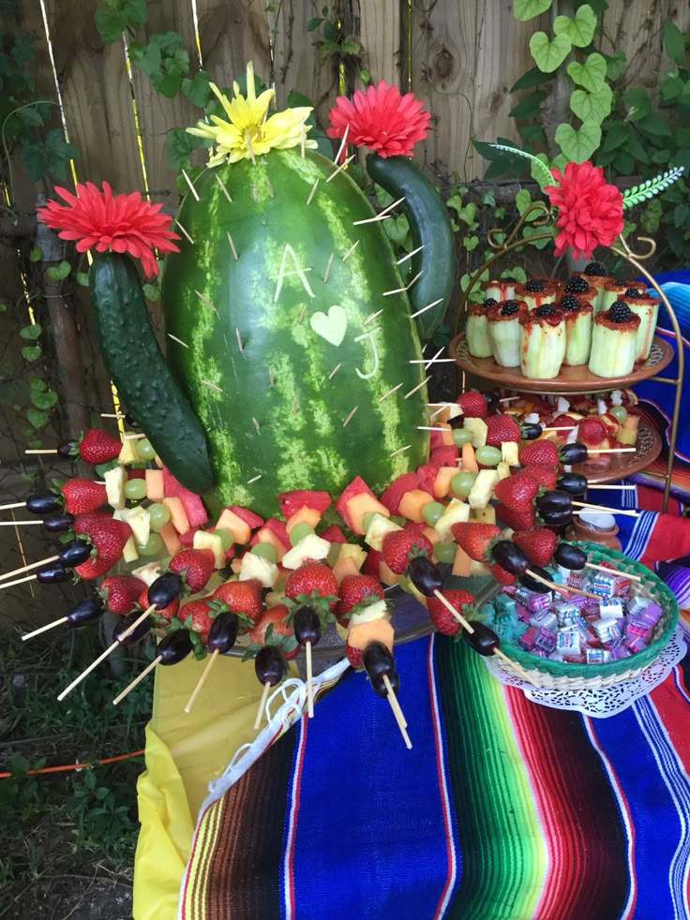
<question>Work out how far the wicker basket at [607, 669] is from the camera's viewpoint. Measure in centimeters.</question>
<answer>The depth is 88.4 cm.</answer>
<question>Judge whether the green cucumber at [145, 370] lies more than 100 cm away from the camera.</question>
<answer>No.</answer>
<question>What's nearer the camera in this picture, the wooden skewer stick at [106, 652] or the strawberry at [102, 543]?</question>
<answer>The nearer one is the wooden skewer stick.</answer>
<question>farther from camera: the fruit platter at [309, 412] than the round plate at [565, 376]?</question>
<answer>No.</answer>
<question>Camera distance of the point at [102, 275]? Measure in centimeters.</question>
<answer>Depth: 70.8 cm.</answer>
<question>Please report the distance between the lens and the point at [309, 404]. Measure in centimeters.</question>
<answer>Close to 78.1 cm.</answer>
